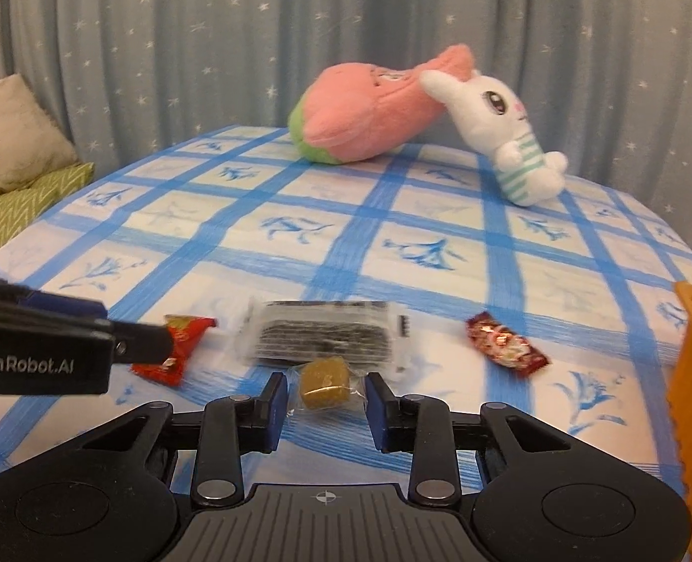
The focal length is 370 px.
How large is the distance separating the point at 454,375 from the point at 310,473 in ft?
0.29

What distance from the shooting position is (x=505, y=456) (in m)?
0.07

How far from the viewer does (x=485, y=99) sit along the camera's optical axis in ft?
1.08

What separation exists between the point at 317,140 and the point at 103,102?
79.1 centimetres

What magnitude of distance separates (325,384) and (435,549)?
91mm

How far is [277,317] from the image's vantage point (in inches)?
7.43

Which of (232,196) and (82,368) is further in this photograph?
(232,196)

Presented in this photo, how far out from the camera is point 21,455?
0.379ft

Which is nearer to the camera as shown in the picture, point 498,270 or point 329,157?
point 498,270

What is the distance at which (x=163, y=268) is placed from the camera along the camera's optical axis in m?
0.25

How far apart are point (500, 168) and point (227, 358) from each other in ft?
1.06

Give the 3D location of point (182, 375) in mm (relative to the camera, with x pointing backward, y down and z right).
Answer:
(-174, 48, -83)

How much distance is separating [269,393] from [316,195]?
0.935 ft

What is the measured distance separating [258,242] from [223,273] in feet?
0.14

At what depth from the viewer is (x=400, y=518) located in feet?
0.16

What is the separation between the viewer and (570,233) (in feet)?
1.11

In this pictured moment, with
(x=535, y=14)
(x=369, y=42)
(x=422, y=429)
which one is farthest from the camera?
(x=369, y=42)

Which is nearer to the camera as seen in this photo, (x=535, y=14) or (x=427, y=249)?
(x=427, y=249)

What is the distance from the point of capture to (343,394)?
0.13m

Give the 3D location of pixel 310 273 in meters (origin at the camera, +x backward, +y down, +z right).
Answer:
(-0.253, -0.005, -0.024)

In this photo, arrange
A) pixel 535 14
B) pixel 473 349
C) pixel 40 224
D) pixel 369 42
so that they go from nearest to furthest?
pixel 473 349 → pixel 40 224 → pixel 535 14 → pixel 369 42

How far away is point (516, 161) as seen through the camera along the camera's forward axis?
0.34 m

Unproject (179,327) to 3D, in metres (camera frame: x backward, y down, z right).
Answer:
(-0.182, 0.024, -0.087)
